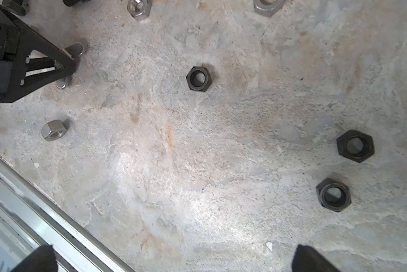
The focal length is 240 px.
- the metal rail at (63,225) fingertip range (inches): 9.6
